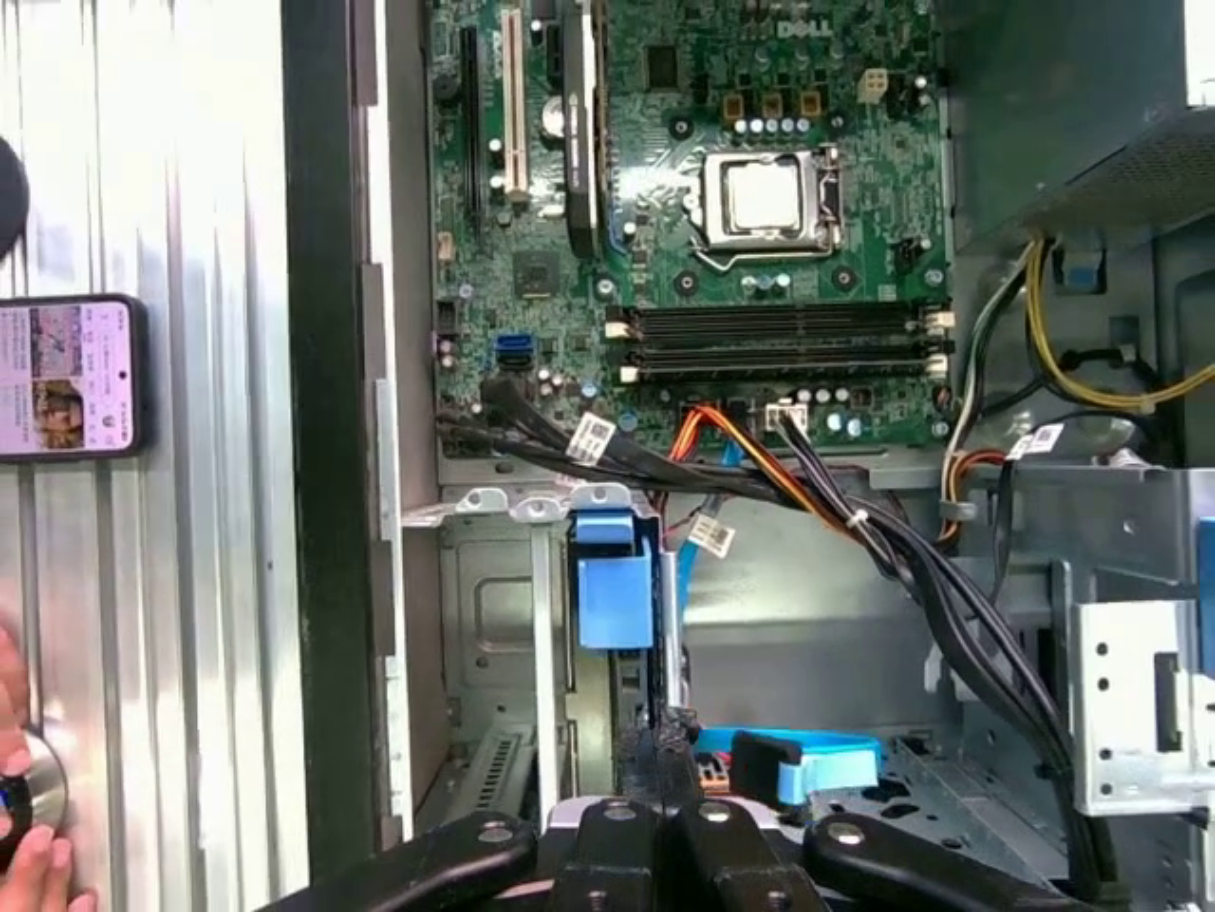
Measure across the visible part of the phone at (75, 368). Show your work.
Physical size ≈ 8.0 cm
Endpoints: (75, 295), (75, 458)
Size in pixels = 458 - 295 = 163 px
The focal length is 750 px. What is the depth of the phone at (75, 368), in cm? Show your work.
Depth = focal length · physical size / size in pixels = 750 · 8.0 / 163 = 36.8 cm
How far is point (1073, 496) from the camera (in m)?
0.27
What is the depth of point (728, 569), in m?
0.38
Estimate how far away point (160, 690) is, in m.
0.38
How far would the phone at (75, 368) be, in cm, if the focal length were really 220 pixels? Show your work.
Depth = focal length · physical size / size in pixels = 220 · 8.0 / 163 = 10.8 cm
